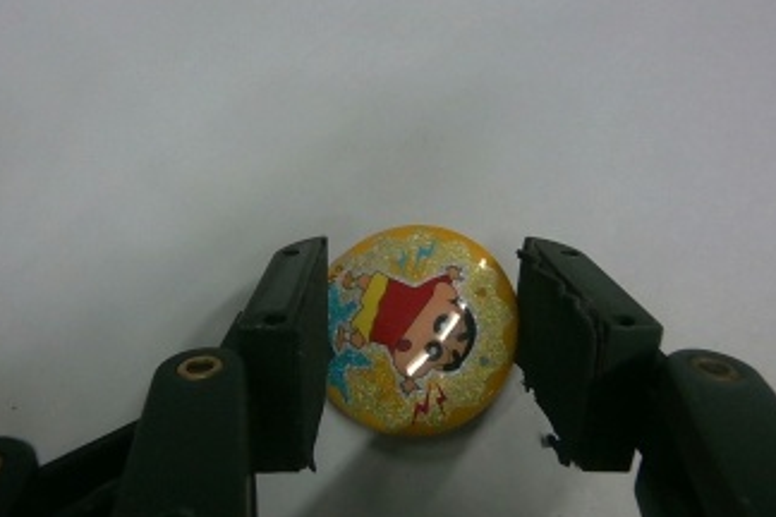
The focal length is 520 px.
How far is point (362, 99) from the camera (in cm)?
14.0
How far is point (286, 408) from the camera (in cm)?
7.2
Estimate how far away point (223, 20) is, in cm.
14.9
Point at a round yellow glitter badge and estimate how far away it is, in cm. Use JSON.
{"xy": [422, 305], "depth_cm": 9.4}
